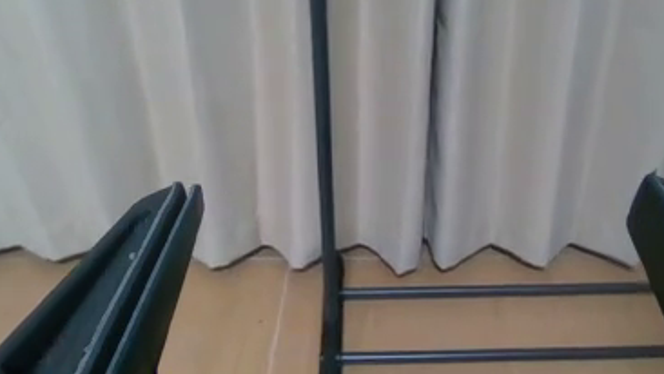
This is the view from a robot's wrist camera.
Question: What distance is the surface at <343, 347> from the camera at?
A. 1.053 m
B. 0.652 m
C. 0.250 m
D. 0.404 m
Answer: A.

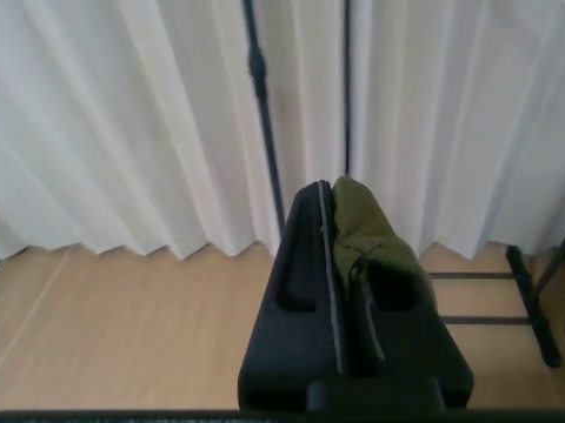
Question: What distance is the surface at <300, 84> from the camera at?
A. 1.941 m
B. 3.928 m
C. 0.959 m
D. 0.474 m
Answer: C.

